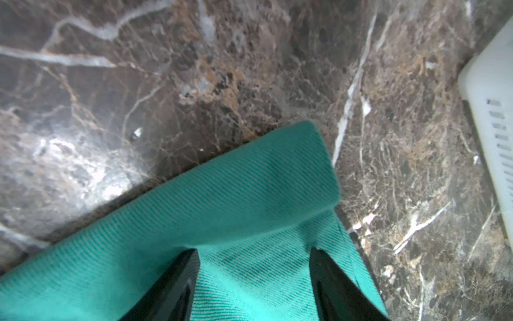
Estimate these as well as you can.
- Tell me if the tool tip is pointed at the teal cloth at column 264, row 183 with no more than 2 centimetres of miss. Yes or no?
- no
